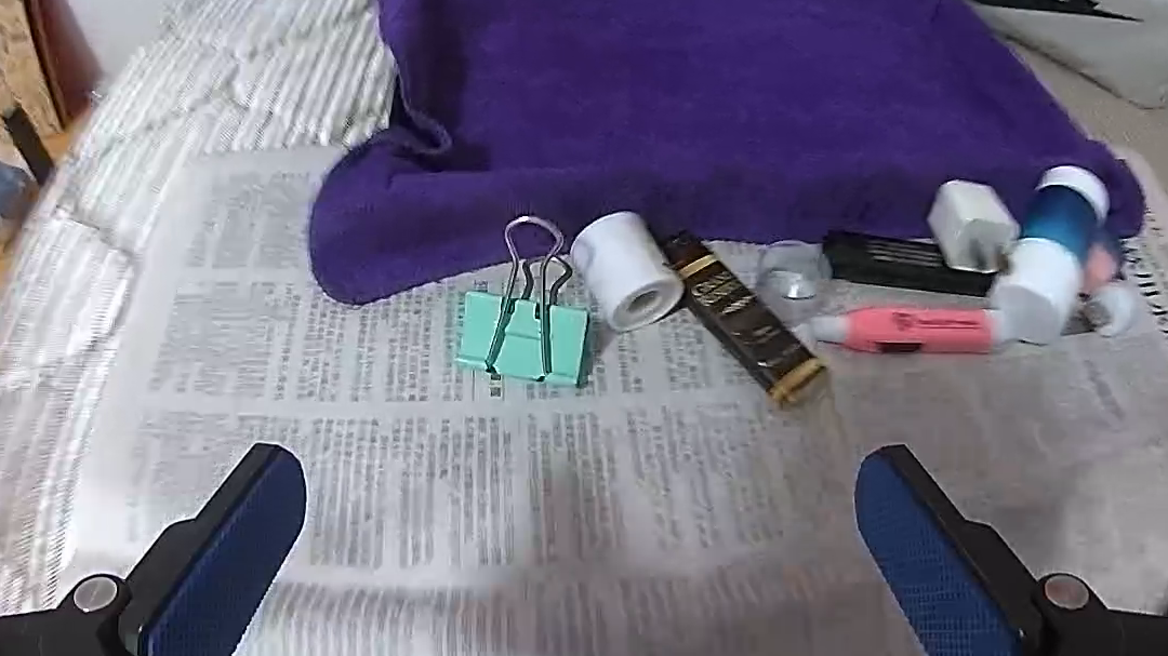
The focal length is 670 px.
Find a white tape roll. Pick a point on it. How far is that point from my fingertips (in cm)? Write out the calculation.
Where the fingertips would meet: pixel (580, 433), depth ≈ 13.1 cm
White tape roll: pixel (632, 283), depth ≈ 21.8 cm
Ahead = object depth - fingertip depth = 21.8 - 13.1 = 8.7 cm
Right of the fingertips ≈ 1.7 cm
Down from the fingertips ≈ -2.7 cm
Total distance = sqrt(ahead^2 + right^2 + down^2) = sqrt(8.7^2 + 1.7^2 + (-2.7)^2) = 9.3 cm
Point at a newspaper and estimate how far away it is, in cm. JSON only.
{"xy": [578, 654], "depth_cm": 15.9}
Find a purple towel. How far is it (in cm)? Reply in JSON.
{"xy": [715, 88], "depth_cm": 31.9}
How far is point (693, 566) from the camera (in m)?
0.177
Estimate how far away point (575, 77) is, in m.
0.319
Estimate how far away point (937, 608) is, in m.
0.075
